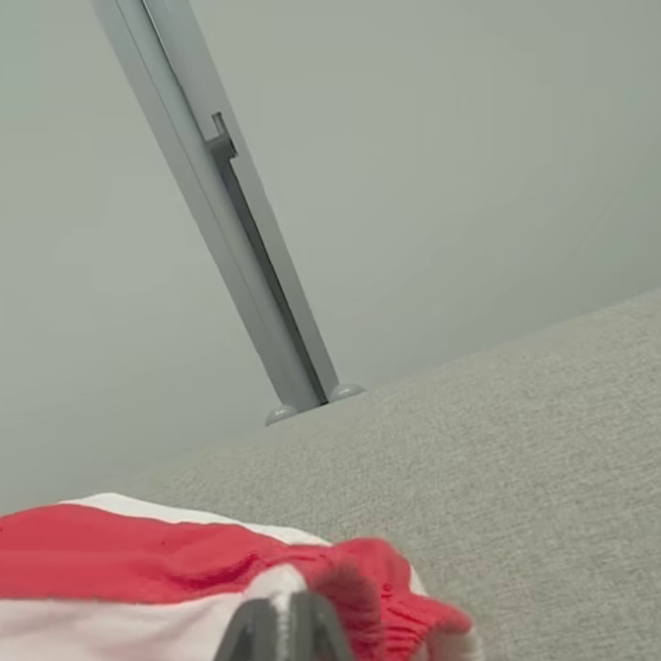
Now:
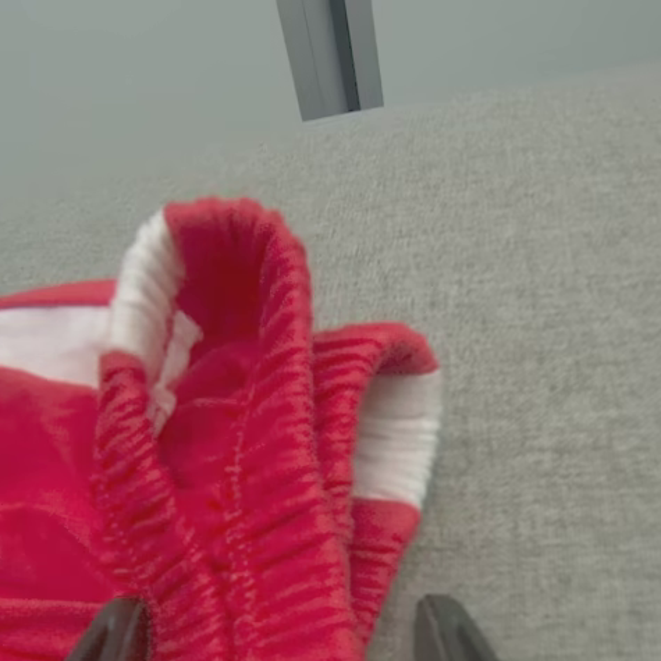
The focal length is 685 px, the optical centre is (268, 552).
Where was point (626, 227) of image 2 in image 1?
[474, 481]
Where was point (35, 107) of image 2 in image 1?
[75, 423]
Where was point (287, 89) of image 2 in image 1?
[263, 380]
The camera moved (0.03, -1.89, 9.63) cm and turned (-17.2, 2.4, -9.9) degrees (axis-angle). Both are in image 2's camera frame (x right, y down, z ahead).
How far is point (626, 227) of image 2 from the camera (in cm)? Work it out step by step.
Same point in image 1: (474, 481)
Lens distortion: small
With the camera's turn undone = (474, 481) rotated by (17.2, -2.4, 9.9) degrees = (485, 301)
Parallax in x = 485 - 626 = -141 px
Pixels from centre = 485 - 268 = 217 px
Depth = (focal length × move right - pixels from centre × move ahead) / parallax = (685 × 0.03 - 217 × 9.63) / (-141) = (20.55 - 2089.71) / (-141) = -2069.16 / (-141) = 14.7 cm
